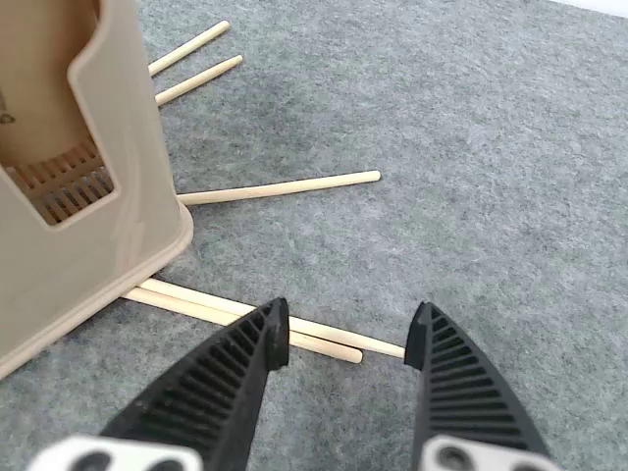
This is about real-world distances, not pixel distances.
As the crow flies, the point at (x=177, y=270) to the point at (x=272, y=439) is 8 cm.
Of the point at (x=82, y=62) and the point at (x=177, y=270), the one with the larger depth is the point at (x=177, y=270).
Measured from the camera, the point at (x=566, y=373) is 19 cm away.
